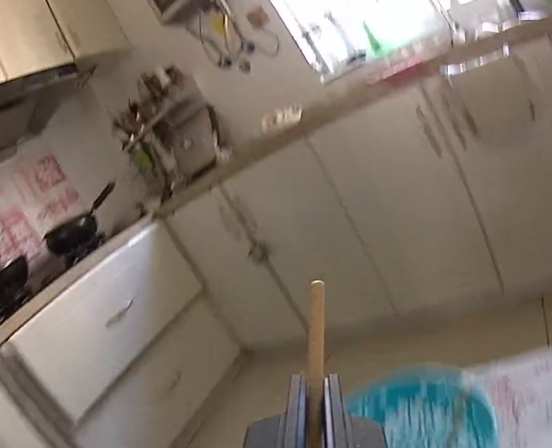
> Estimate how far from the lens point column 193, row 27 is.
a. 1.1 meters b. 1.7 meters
b. 1.7 meters
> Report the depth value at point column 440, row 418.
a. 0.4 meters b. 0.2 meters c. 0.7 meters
b. 0.2 meters
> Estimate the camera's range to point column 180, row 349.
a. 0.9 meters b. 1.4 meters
b. 1.4 meters
